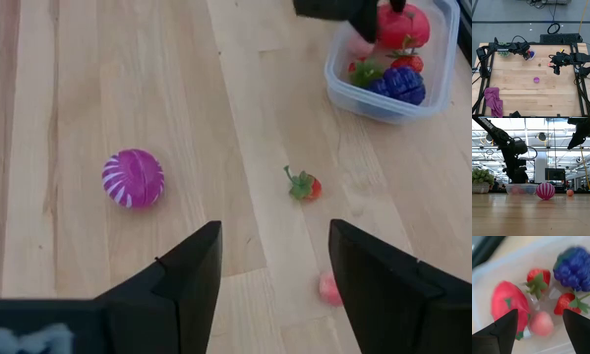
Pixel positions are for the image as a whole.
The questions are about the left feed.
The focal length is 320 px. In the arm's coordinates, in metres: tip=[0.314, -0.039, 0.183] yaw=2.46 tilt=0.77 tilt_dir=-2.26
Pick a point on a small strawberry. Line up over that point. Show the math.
Small strawberry: pixel (303, 184)
Spot straight below the gripper: (255, 285)
Error right in the image ~ 0.047 m
Error up in the image ~ 0.092 m
Image right, in the arm's axes = (cos(yaw), sin(yaw)) = (cos(2.46), sin(2.46)) = (-0.777, 0.630)
Image up, in the arm's axes = (-sin(yaw), cos(yaw)) = (-0.630, -0.777)
Move = error right * image right + error up * image up = 0.047 * (-0.777, 0.630) + 0.092 * (-0.630, -0.777) = (-0.094, -0.042) m
New position = tip + move = (0.314, -0.039) + (-0.094, -0.042) = (0.220, -0.081) m
Distance to move = sqrt((-0.094)**2 + (-0.042)**2) = 0.103 m
Lined up to begin with (within 0.02 m)? 0.103 >= 0.02, so no
